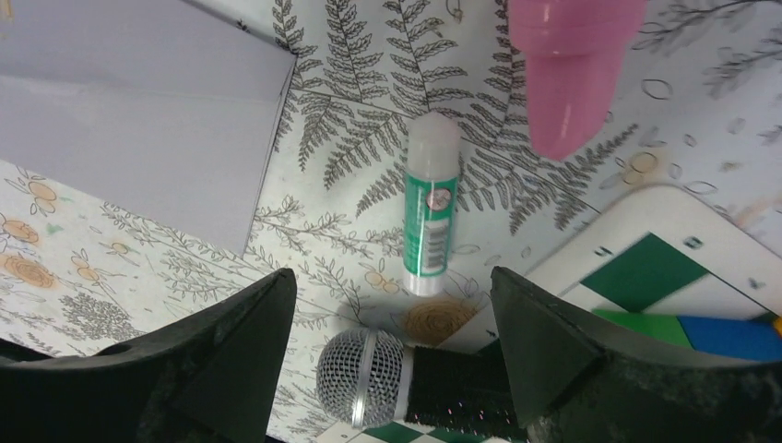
distance, fingertips to the pink tube at (571, 34): 3.7 inches
the glue stick at (435, 133) horizontal side vs hand: right
the microphone at (386, 382) depth: 7.5 inches
side offset the microphone at (386, 382): 0.1 inches to the left
